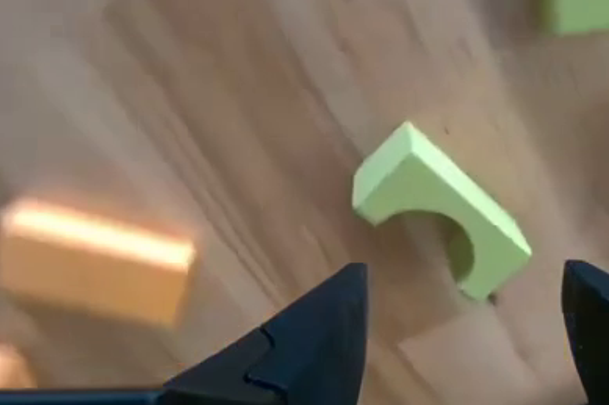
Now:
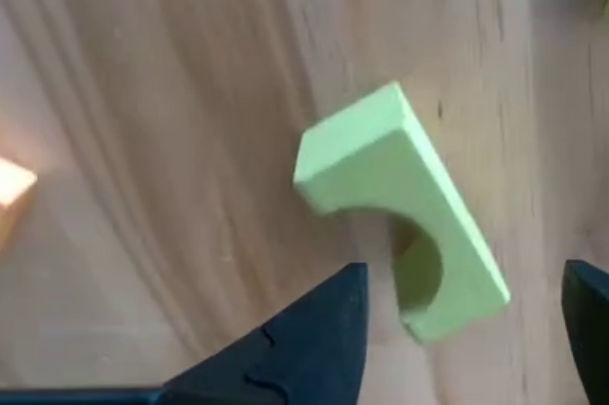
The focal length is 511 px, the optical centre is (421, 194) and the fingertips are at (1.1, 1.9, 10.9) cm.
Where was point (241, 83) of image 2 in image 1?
[303, 151]
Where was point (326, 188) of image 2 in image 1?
[374, 207]
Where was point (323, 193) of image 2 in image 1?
[373, 211]
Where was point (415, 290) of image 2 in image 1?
[461, 263]
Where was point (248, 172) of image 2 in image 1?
[323, 209]
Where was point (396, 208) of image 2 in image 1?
[427, 208]
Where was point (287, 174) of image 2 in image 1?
[348, 204]
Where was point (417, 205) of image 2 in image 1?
[441, 203]
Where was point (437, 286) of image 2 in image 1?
[473, 259]
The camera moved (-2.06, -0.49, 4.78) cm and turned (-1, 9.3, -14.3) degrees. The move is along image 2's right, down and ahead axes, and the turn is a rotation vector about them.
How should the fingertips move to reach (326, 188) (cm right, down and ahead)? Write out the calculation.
In image 1: (374, 207)
Lens distortion: small
With the camera's turn undone = (374, 207) rotated by (1, -9.3, 14.3) degrees = (289, 176)
Shift in x = 289 - 326 = -37 px
Pixels from centre = 289 - 421 = -132 px
Depth = (focal length * move right - pixels from centre * move ahead) / shift = (511 * (-2.06) - (-132) * 4.78) / (-37) = (-1052.66 - (-630.96)) / (-37) = -421.7 / (-37) = 11.4 cm
Right of the camera = (x - centre x) * depth / focal length = (326 - 421) * 11.4 / 511 = -2.1 cm
Down from the camera = (y - centre y) * depth / focal length = (188 - 194) * 11.4 / 511 = -0.1 cm
Offset = (right, down, depth) - fingertips = (-2.1, -0.1, 11.4) - (1.1, 1.9, 10.9) = (-3.2, -2.0, 0.5) cm
Between the fingers? maybe
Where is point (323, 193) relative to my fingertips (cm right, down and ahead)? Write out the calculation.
In image 1: (373, 211)
Lens distortion: small
With the camera's turn undone = (373, 211) rotated by (1, -9.3, 14.3) degrees = (286, 179)
Shift in x = 286 - 323 = -37 px
Pixels from centre = 286 - 421 = -135 px
Depth = (focal length * move right - pixels from centre * move ahead) / shift = (511 * (-2.06) - (-135) * 4.78) / (-37) = (-1052.66 - (-645.3)) / (-37) = -407.36 / (-37) = 11.0 cm
Right of the camera = (x - centre x) * depth / focal length = (323 - 421) * 11.0 / 511 = -2.1 cm
Down from the camera = (y - centre y) * depth / focal length = (193 - 194) * 11.0 / 511 = 0.0 cm
Offset = (right, down, depth) - fingertips = (-2.1, 0.0, 11.0) - (1.1, 1.9, 10.9) = (-3.2, -1.9, 0.1) cm
Between the fingers? maybe
